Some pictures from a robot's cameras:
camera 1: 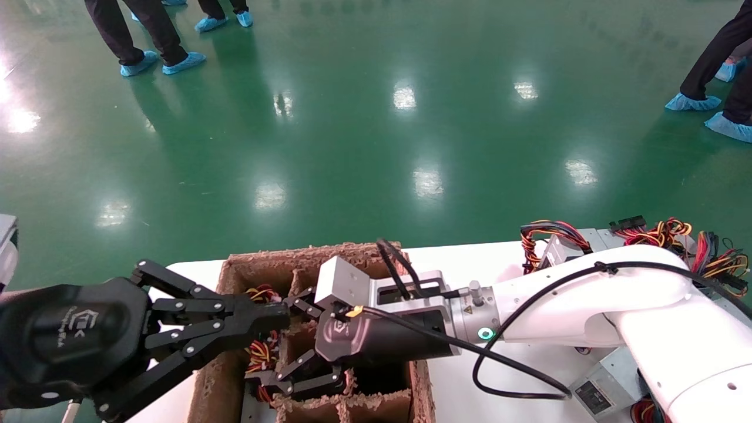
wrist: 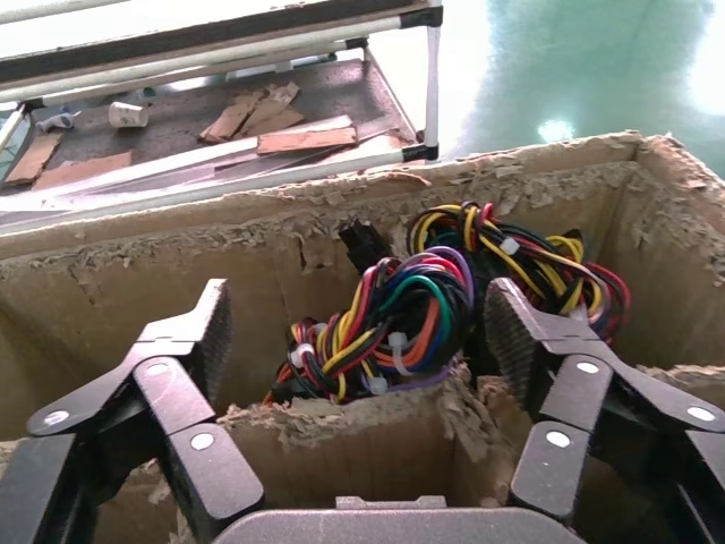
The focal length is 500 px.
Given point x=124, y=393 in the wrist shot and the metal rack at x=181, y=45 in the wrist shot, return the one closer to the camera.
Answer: point x=124, y=393 in the wrist shot
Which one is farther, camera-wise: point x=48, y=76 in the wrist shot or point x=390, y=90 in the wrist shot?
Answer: point x=390, y=90 in the wrist shot
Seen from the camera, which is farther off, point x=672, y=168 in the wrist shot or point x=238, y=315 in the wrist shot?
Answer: point x=238, y=315 in the wrist shot
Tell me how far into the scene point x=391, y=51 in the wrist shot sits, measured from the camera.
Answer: around 57.9 inches
